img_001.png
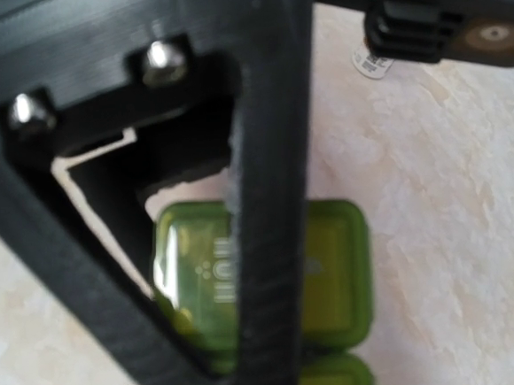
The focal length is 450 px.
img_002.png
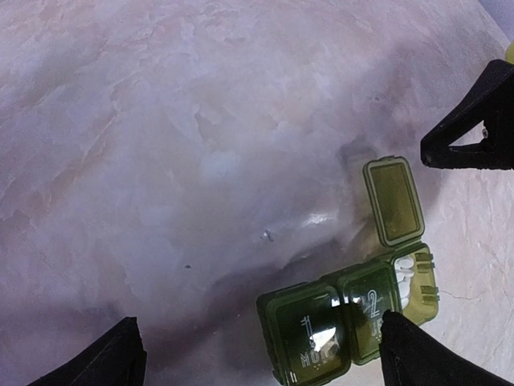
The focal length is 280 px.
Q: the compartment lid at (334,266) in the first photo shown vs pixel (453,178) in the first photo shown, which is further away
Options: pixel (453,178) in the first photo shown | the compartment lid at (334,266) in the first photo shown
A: pixel (453,178) in the first photo shown
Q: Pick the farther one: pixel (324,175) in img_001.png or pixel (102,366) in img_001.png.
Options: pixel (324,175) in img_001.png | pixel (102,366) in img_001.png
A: pixel (324,175) in img_001.png
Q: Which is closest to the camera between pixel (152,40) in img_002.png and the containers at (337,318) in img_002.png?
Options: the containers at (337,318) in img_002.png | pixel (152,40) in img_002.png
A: the containers at (337,318) in img_002.png
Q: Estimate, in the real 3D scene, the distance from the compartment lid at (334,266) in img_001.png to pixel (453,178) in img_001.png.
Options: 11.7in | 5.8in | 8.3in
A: 11.7in
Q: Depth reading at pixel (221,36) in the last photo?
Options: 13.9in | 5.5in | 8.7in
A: 5.5in
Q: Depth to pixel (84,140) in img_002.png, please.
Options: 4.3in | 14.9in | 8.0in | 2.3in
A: 4.3in
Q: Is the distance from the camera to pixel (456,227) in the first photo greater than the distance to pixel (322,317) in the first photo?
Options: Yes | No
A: Yes
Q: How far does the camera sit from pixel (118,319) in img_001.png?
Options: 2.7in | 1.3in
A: 2.7in
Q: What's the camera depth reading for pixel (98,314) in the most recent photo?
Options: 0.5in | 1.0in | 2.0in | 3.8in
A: 3.8in
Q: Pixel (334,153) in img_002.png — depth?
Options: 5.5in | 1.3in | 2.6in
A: 5.5in
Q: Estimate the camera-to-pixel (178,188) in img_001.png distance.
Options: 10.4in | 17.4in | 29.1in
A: 10.4in
